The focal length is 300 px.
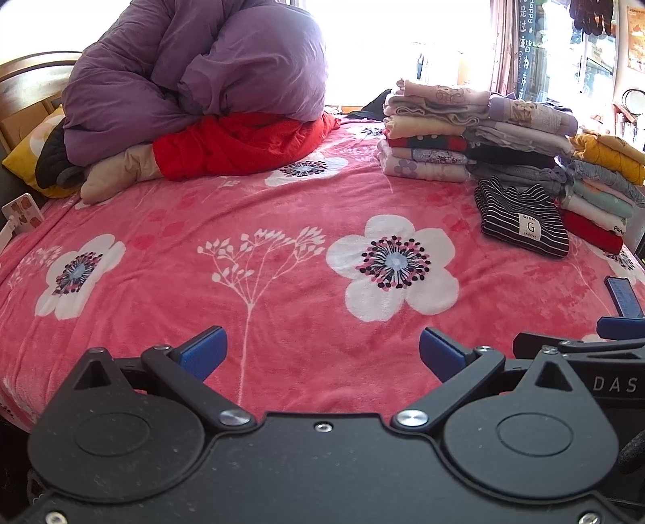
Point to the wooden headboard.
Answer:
(29,92)

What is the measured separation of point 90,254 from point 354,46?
2904mm

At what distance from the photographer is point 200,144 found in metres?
0.653

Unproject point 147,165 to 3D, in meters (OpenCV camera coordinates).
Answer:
(-0.439, -0.234, 0.627)

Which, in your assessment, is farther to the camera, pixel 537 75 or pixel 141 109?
pixel 537 75

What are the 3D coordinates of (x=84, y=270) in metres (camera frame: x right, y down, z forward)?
(-0.427, 0.018, 0.409)

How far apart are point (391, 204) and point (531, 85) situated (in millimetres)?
2086

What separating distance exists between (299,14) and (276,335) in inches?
29.86

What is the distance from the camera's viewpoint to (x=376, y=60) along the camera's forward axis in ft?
8.301

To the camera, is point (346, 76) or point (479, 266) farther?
point (346, 76)

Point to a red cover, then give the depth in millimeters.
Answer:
[242, 144], 654 millimeters

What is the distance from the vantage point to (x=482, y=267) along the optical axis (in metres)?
0.427

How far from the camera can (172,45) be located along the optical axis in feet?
1.853

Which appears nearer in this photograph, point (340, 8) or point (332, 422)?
point (332, 422)

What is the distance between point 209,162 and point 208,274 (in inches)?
14.25

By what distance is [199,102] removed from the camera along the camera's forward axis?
2.173 ft

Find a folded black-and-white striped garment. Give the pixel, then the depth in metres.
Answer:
(519, 223), 0.451 metres

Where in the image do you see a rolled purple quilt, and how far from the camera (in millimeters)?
(194,75), 592 millimeters

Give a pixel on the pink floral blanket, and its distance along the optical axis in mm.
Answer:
[282,226], 505 mm

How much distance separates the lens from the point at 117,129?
1.808 ft

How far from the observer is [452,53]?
2.498 m

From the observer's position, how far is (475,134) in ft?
1.854
